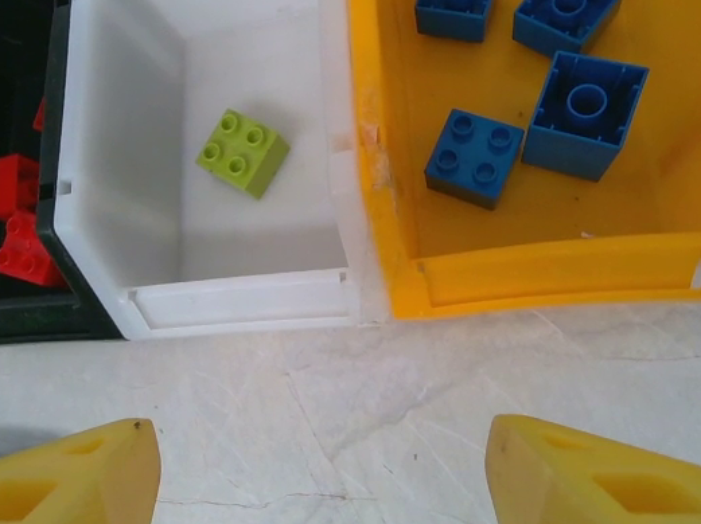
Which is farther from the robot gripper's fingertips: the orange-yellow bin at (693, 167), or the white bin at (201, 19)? white bin
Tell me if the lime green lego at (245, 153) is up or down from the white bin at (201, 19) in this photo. down
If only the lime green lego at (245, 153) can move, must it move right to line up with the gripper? Yes
